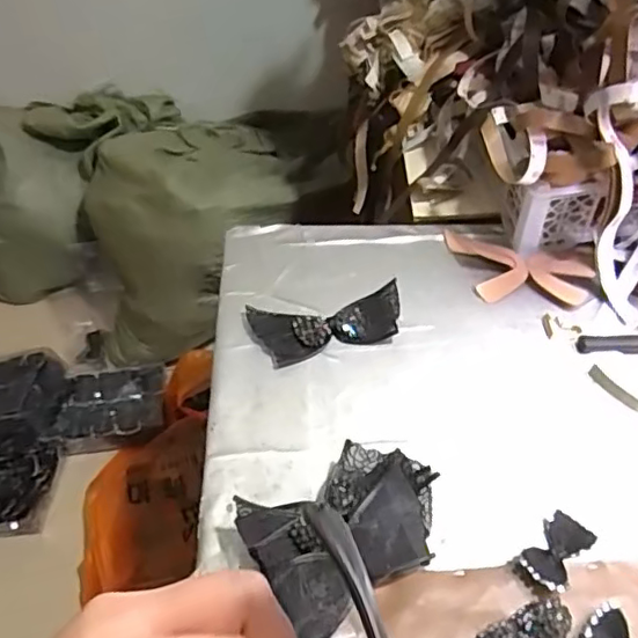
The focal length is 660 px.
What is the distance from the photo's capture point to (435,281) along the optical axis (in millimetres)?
931

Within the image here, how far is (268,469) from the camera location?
0.743 metres

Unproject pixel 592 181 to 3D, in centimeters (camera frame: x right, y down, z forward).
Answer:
(36.3, -18.3, 87.8)

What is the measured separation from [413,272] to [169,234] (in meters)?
0.730

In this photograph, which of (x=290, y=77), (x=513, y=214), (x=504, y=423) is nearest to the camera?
(x=504, y=423)

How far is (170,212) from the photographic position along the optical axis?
1472 mm

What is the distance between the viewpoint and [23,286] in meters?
1.794

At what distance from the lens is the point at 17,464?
138.2cm

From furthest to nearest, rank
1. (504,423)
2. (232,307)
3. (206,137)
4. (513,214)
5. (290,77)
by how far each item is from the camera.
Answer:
(290,77) → (206,137) → (513,214) → (232,307) → (504,423)

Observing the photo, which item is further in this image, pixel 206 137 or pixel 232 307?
pixel 206 137

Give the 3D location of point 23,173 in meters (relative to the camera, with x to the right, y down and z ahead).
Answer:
(-0.746, -0.369, 1.691)

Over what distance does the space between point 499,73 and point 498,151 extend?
0.521 feet

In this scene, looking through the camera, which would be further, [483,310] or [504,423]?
[483,310]

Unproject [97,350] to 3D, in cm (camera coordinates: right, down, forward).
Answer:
(-57.5, 8.2, 173.3)

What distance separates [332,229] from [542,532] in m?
0.529

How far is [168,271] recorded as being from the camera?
4.944 ft

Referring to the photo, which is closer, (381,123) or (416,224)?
(416,224)

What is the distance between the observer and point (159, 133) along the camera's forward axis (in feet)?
5.563

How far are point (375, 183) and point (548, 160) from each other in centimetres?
41.8

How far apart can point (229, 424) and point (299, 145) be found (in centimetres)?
126.8

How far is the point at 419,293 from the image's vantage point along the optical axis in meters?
0.915

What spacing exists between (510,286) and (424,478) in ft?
1.145

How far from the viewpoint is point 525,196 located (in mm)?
898
